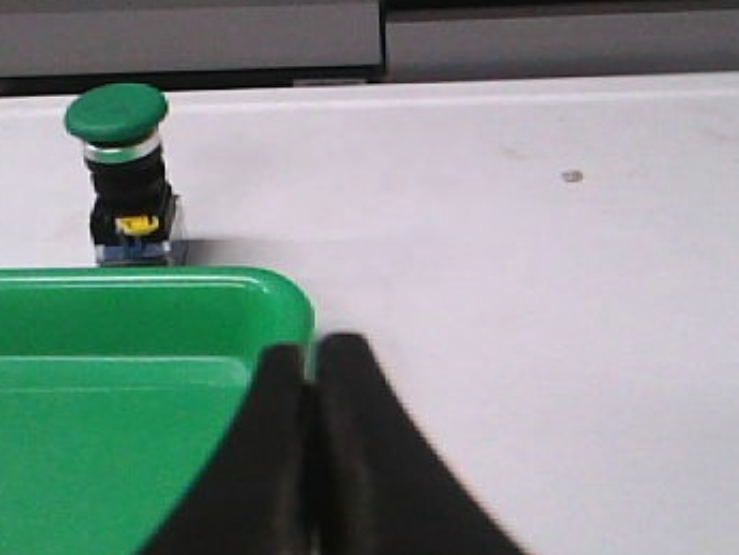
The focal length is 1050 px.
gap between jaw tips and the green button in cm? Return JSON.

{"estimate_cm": 28.3}

